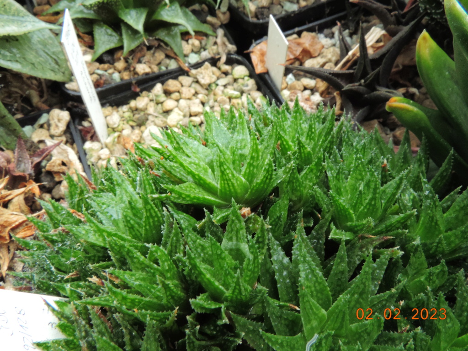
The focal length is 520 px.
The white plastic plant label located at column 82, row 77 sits 0.162 metres from the camera.
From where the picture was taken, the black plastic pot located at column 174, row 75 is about 0.210 metres away.
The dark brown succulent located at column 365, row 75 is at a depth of 0.178 metres.
